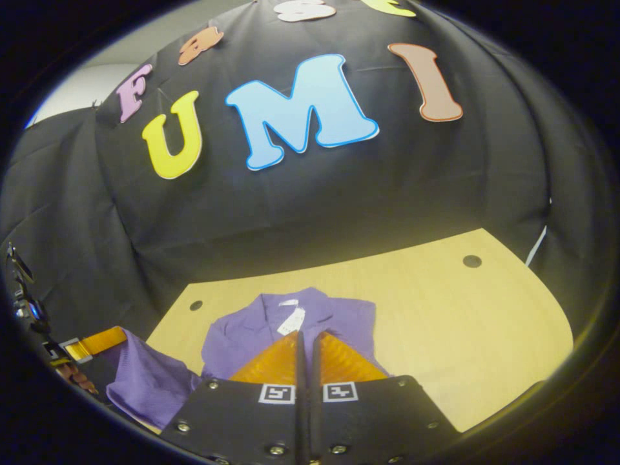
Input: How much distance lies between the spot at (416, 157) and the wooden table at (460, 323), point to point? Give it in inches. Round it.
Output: 17 inches.
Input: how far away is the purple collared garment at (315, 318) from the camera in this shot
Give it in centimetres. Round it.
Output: 40 centimetres.
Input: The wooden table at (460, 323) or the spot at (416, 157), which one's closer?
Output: The wooden table at (460, 323).
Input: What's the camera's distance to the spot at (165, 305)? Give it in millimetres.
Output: 839 millimetres.
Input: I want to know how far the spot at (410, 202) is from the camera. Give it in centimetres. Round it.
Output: 49 centimetres.
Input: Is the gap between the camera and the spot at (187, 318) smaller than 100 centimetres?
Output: Yep.
